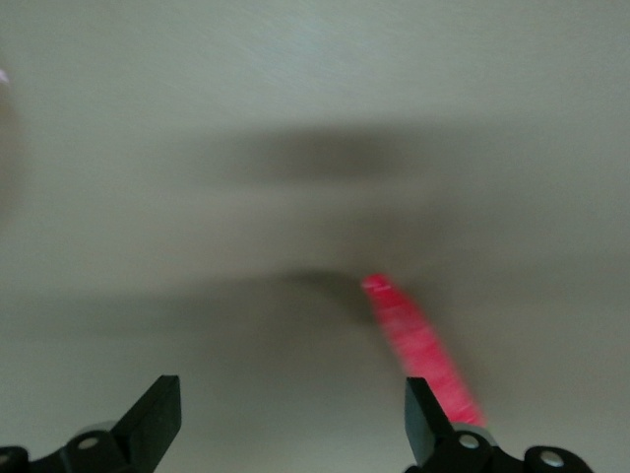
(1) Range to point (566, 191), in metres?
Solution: ~0.223 metres
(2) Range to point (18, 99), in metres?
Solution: ~0.215 metres
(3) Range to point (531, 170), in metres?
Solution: ~0.219 metres
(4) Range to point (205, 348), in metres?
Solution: ~0.268 metres
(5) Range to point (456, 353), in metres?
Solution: ~0.263 metres
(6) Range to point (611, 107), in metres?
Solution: ~0.207 metres
